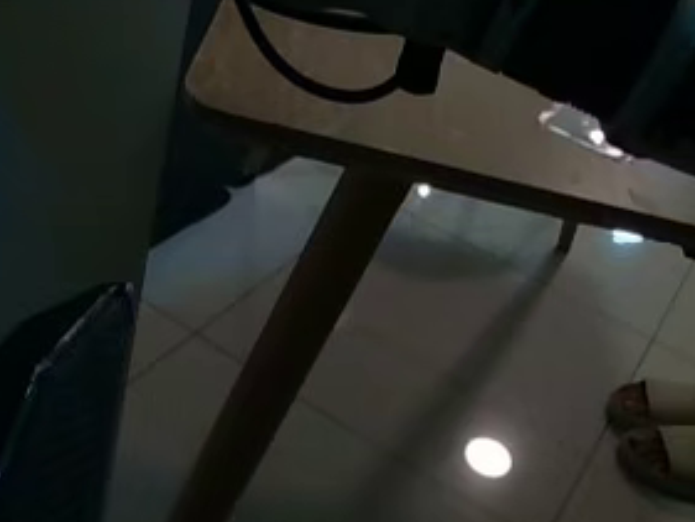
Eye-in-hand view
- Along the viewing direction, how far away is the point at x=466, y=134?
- Around 59.2 cm.
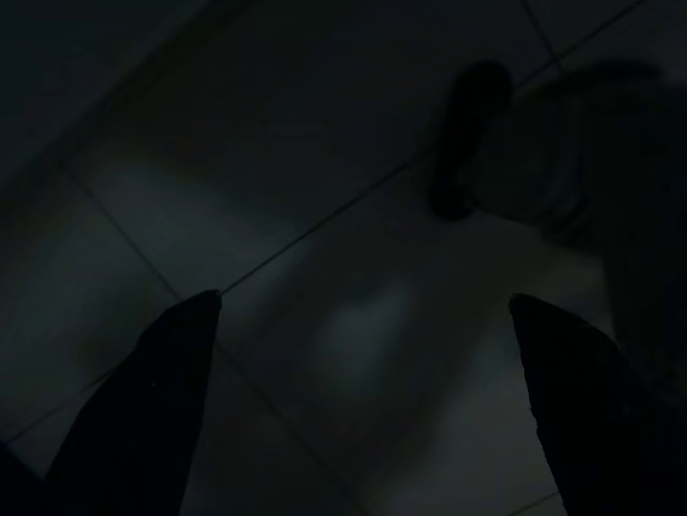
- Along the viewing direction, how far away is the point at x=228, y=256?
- Around 62.3 cm.
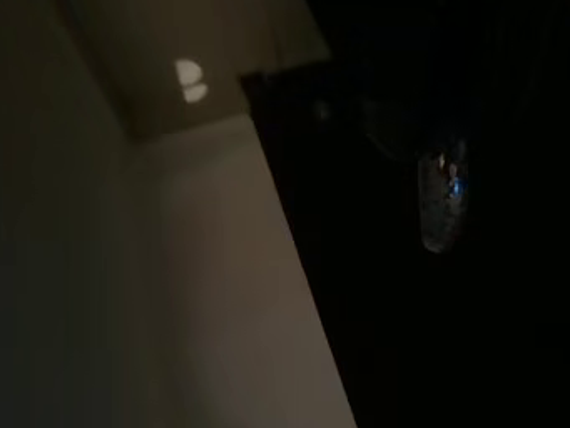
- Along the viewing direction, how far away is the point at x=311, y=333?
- Around 81.2 cm.
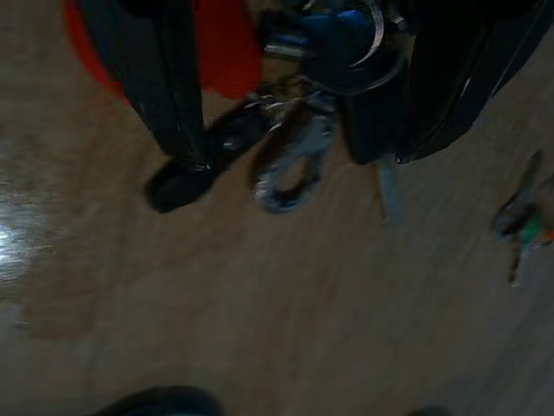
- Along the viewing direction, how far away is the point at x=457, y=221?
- Around 20.9 cm.
